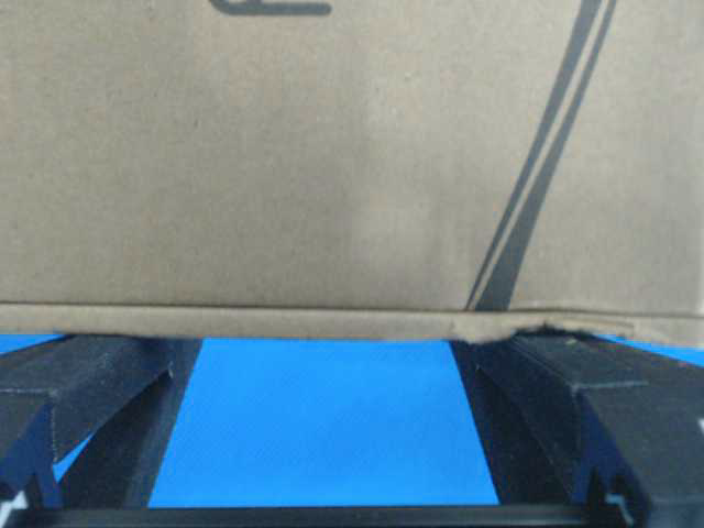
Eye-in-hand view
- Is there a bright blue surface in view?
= Yes, there is.
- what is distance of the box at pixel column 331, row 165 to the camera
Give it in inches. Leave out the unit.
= 4.5
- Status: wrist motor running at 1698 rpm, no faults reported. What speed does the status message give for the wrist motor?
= The wrist motor is running at 1698 rpm.
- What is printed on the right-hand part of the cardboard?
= It has slanted dark grey stripes that run close together.
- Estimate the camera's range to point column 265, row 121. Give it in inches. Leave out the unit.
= 4.5
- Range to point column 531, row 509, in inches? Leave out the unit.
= 3.2
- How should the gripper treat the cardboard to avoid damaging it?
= Grip it gently, because cardboard can crush or dent if squeezed too hard.
